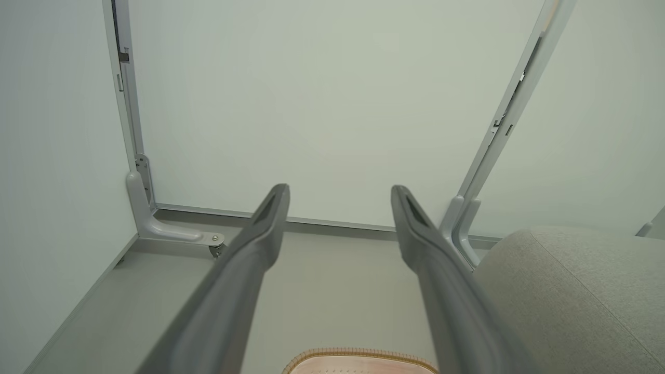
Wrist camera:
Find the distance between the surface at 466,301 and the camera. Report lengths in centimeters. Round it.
6 cm
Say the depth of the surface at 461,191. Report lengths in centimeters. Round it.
84 cm
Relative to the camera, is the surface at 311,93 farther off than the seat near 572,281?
yes
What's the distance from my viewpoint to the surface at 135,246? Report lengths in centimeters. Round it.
70 cm
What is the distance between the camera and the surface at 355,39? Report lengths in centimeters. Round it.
60 cm
